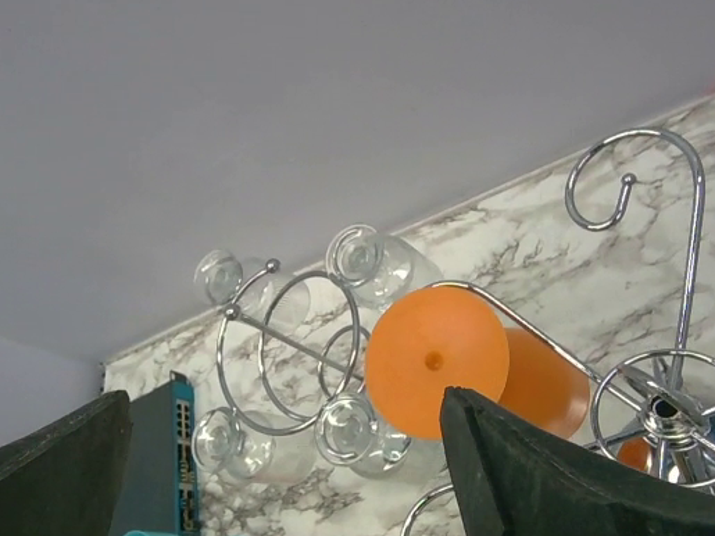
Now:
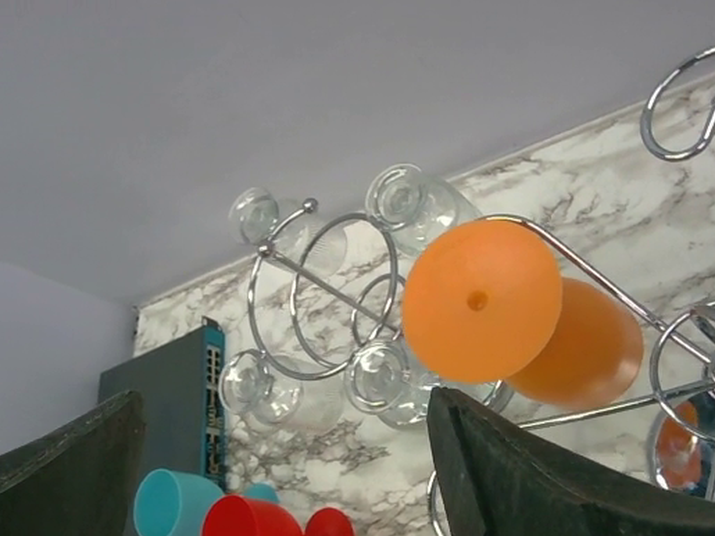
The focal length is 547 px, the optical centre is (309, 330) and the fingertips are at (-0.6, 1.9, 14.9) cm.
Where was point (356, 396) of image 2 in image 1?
[326, 449]
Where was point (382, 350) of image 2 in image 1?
[349, 403]
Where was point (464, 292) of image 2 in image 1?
[421, 353]
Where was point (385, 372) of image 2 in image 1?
[353, 425]
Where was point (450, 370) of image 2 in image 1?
[412, 425]
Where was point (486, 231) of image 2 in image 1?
[437, 297]
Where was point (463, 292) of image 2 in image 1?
[420, 353]
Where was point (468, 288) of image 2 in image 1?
[425, 349]
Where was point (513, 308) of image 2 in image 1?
[466, 367]
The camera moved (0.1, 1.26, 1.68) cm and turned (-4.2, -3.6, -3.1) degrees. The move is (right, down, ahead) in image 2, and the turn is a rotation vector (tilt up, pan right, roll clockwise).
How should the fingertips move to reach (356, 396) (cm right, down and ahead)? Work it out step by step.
Match in image 1: (326, 449)
Lens distortion: small
Without the rotation = (326, 449) rotated by (4.2, 3.6, 3.1) degrees = (355, 410)
Shift in y = 410 - 396 = 14 px
Pixels from centre = 410 - 330 = 80 px
Depth = (focal length * move down - pixels from centre * move ahead) / shift = (547 * 1.26 - 80 * 1.68) / 14 = (689.22 - 134.4) / 14 = 554.82 / 14 = 39.6 cm
Right of the camera = (x - centre x) * depth / focal length = (356 - 309) * 39.6 / 547 = 3.4 cm
Down from the camera = (y - centre y) * depth / focal length = (396 - 330) * 39.6 / 547 = 4.8 cm
Offset = (right, down, depth) - fingertips = (3.4, 4.8, 39.6) - (-0.6, 1.9, 14.9) = (4.0, 2.9, 24.7) cm
Between the fingers? no
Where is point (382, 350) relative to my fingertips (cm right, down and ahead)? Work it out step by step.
Match in image 1: (349, 403)
Lens distortion: small
Without the rotation = (349, 403) rotated by (4.2, 3.6, 3.1) degrees = (380, 366)
Shift in y = 366 - 350 = 16 px
Pixels from centre = 366 - 330 = 36 px
Depth = (focal length * move down - pixels from centre * move ahead) / shift = (547 * 1.26 - 36 * 1.68) / 16 = (689.22 - 60.48) / 16 = 628.74 / 16 = 39.3 cm
Right of the camera = (x - centre x) * depth / focal length = (382 - 309) * 39.3 / 547 = 5.2 cm
Down from the camera = (y - centre y) * depth / focal length = (350 - 330) * 39.3 / 547 = 1.4 cm
Offset = (right, down, depth) - fingertips = (5.2, 1.4, 39.3) - (-0.6, 1.9, 14.9) = (5.8, -0.5, 24.4) cm
Between the fingers? no
